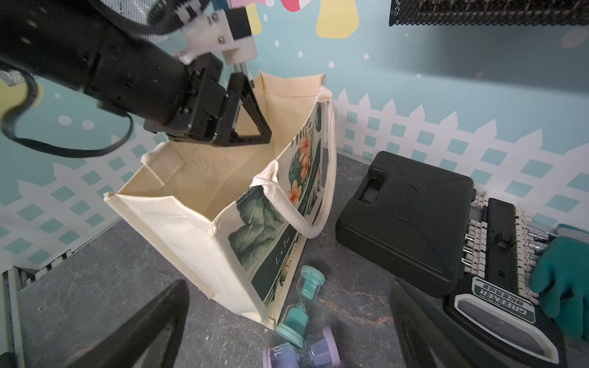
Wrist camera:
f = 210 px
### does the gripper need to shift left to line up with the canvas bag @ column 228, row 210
yep

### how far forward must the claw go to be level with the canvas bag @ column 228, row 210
3.1 inches

